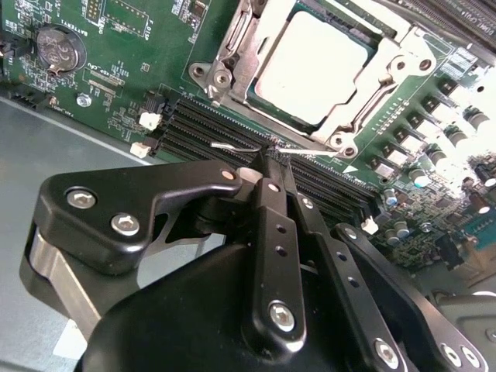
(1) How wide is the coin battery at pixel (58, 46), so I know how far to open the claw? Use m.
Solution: I'd put it at 0.023 m.
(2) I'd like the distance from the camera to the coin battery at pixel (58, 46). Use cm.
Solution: That's 14.9 cm.
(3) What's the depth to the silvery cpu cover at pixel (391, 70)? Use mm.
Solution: Maybe 140 mm.
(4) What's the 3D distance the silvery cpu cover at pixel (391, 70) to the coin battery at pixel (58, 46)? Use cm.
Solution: Roughly 16.0 cm.
